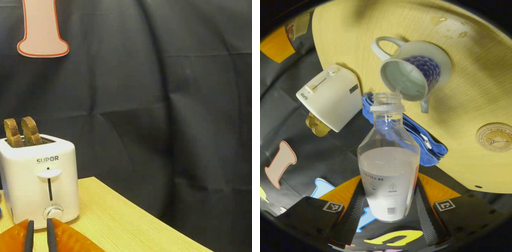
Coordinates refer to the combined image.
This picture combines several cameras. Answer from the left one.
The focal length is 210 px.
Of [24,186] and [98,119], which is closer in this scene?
[24,186]

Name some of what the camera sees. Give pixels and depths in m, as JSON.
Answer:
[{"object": "white toaster", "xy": [40, 181], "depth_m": 0.266}, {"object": "wooden table", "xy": [137, 236], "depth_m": 0.276}]

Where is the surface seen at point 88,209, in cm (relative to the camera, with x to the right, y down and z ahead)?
(-6.2, 18.7, 36.3)

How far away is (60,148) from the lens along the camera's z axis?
0.291 meters

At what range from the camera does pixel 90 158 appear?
58.7 centimetres

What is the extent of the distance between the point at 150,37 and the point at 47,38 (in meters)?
0.314

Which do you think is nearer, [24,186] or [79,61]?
[24,186]

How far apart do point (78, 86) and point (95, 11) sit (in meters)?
0.328

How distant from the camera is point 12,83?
442 millimetres

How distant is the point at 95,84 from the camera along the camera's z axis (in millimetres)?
591

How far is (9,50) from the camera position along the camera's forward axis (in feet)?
1.414

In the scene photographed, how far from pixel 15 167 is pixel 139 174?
1.344ft

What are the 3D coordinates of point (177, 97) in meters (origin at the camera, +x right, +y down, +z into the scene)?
(0.151, -0.088, 0.552)

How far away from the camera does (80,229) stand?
0.950 feet

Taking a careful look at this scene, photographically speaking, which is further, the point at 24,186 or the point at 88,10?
the point at 88,10

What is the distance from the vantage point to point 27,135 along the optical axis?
13.52 inches

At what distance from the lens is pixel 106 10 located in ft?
1.983

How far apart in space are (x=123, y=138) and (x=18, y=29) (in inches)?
18.39
